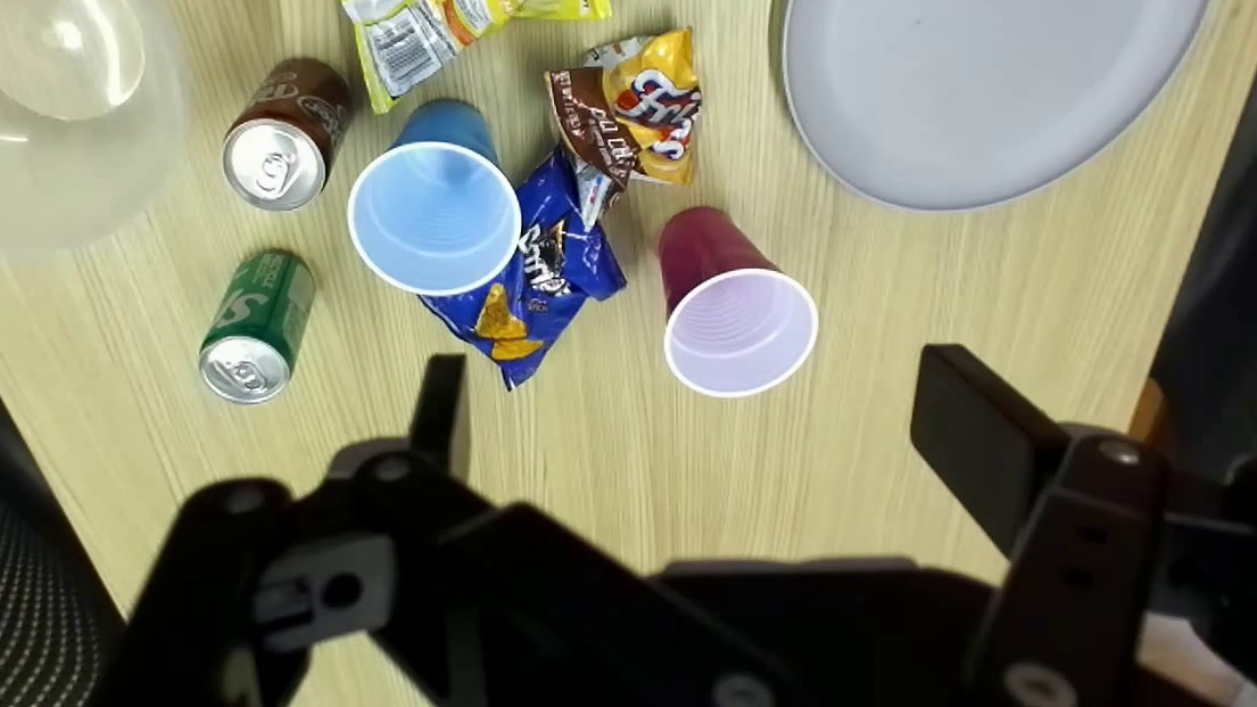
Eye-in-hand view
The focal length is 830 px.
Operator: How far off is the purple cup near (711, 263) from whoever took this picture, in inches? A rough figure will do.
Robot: 20 inches.
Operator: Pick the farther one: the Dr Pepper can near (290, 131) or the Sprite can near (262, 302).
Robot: The Sprite can.
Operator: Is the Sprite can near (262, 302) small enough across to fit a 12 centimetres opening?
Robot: Yes.
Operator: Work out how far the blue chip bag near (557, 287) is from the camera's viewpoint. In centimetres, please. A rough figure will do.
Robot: 56 centimetres.
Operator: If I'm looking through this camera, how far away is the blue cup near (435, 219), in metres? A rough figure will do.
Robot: 0.52 metres.
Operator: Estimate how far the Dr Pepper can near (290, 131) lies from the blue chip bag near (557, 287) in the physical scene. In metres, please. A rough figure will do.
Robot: 0.20 metres.
